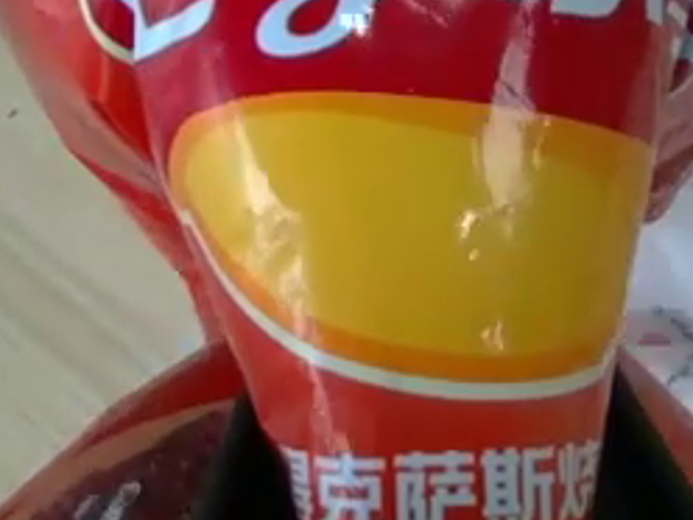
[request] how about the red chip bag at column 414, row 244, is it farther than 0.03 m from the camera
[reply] yep
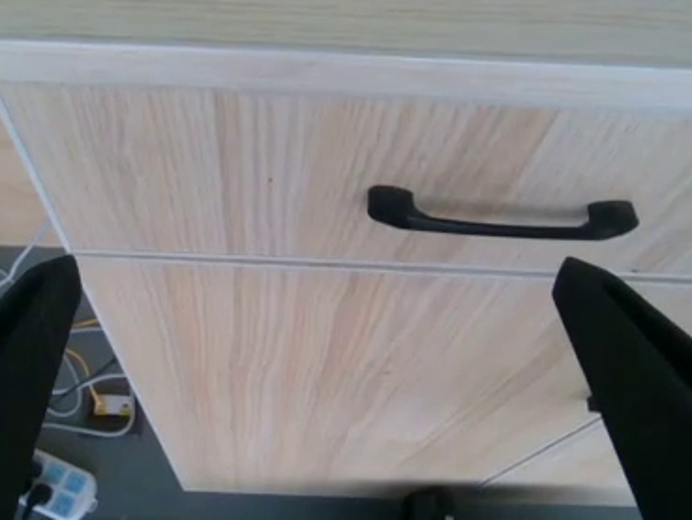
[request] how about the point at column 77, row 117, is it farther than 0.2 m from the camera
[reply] yep
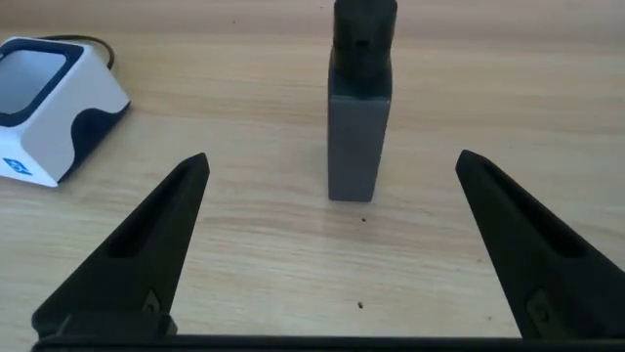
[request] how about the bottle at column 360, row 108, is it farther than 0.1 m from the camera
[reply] yep
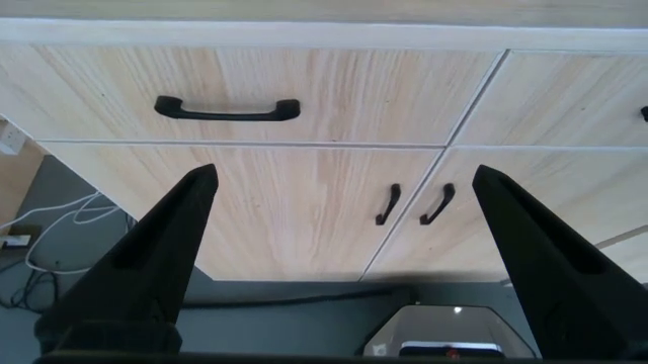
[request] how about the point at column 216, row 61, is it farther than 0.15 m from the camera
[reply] yep
